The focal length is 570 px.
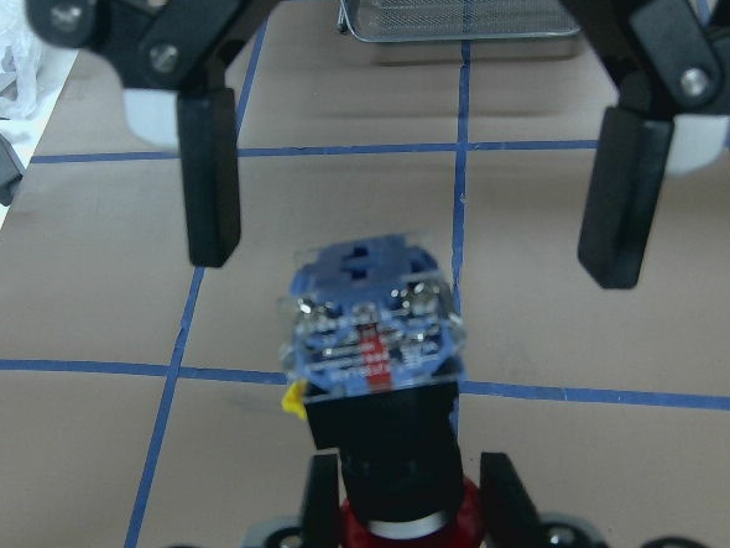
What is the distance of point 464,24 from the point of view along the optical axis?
604 mm

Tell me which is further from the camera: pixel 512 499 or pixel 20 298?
pixel 20 298

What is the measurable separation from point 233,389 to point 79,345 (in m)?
0.16

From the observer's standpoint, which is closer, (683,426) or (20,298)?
(683,426)

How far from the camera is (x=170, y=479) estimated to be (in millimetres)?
451

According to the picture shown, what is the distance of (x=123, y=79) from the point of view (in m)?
0.11

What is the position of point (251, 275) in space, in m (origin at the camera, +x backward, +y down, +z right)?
(-0.526, 0.001, -0.104)

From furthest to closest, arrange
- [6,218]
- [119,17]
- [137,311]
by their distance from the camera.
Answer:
[6,218] > [137,311] > [119,17]

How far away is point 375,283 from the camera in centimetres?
12.0

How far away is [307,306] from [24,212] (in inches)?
23.70

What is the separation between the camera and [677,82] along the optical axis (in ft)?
0.35

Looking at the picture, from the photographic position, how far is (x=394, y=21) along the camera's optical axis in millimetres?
624

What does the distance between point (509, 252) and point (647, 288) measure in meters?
0.11

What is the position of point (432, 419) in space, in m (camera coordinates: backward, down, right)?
(-0.127, 0.033, 0.015)

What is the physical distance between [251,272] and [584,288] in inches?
11.41

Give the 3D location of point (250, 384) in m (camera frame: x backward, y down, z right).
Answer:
(-0.478, 0.092, -0.096)

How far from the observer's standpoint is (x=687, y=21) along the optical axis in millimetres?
103

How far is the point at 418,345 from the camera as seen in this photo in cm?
11.9

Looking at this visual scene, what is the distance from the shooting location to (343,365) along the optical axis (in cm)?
12.0

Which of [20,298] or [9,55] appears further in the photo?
[9,55]

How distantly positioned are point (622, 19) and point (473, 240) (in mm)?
404

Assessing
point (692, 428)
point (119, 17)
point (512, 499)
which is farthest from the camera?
point (692, 428)

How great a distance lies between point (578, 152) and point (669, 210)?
0.10 meters
